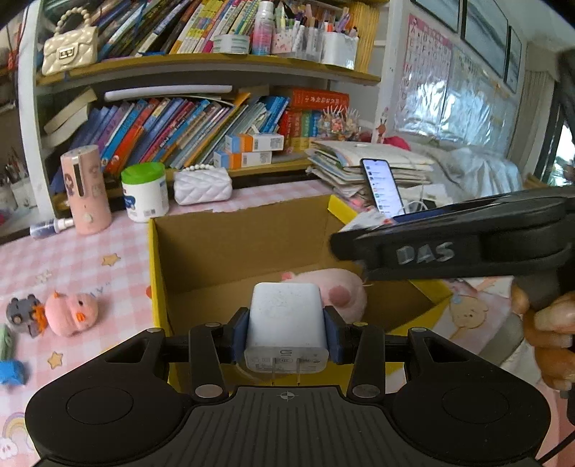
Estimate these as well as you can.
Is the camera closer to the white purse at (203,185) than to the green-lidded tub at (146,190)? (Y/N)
N.

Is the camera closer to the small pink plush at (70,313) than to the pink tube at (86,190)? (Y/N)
Y.

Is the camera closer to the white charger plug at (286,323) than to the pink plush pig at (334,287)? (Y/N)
Y.

